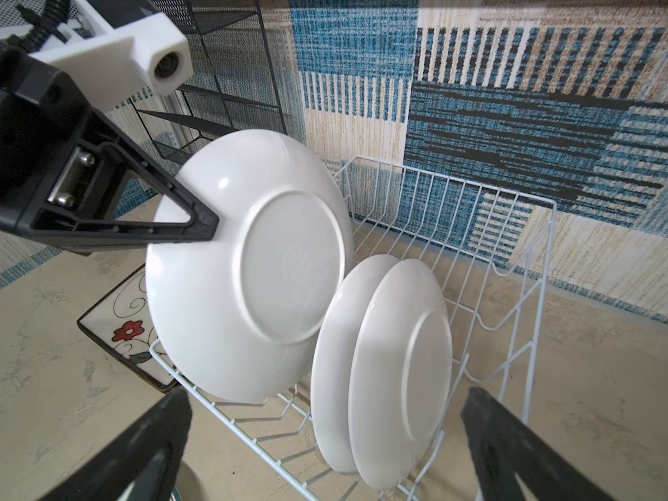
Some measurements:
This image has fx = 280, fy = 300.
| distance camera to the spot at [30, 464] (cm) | 32.8 |
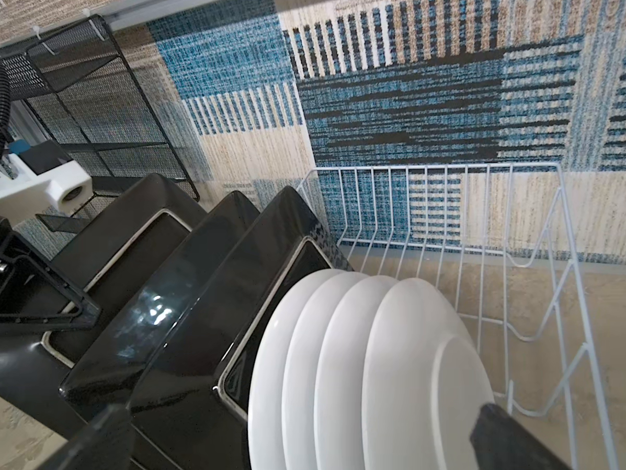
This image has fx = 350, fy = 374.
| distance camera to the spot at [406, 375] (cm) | 22.0 |
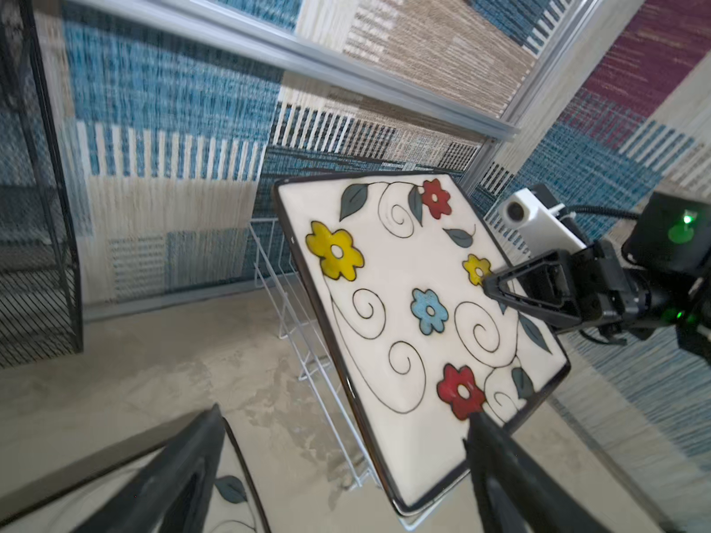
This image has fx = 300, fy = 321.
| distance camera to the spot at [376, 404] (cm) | 17.9 |
